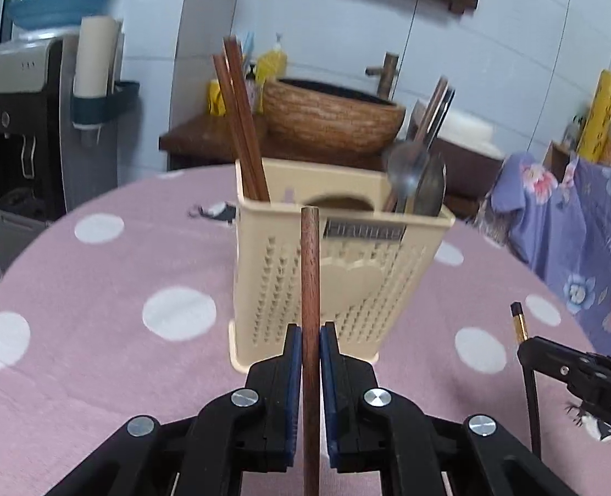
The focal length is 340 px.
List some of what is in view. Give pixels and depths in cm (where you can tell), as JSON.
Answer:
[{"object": "woven basin", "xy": [333, 120], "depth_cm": 70.8}, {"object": "round table", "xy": [91, 318], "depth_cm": 26.5}, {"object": "cream perforated utensil holder", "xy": [355, 291], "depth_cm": 22.6}, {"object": "water dispenser", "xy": [31, 141]}, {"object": "brown wooden chopstick", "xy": [309, 273], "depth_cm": 11.6}]

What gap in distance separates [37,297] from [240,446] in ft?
1.07

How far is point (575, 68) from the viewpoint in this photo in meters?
0.86

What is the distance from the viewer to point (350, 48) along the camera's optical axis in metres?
0.98

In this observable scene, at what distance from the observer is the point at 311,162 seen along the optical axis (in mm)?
724

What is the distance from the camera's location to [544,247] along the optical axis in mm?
702

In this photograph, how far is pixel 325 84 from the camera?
0.97 meters

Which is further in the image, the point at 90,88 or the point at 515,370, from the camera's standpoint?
the point at 90,88

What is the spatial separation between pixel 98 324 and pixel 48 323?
55 millimetres

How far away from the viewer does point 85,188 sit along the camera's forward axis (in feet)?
2.29

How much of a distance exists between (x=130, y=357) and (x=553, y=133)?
4.893 feet

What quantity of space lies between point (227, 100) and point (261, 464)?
205 mm

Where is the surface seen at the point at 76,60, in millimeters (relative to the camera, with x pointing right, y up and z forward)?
(-458, 373, 477)

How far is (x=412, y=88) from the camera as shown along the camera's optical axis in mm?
1030

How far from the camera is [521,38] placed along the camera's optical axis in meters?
0.86

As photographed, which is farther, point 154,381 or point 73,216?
point 73,216

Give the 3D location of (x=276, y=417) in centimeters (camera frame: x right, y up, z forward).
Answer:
(-0.7, -4.0, 7.2)

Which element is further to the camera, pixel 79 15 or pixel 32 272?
pixel 79 15
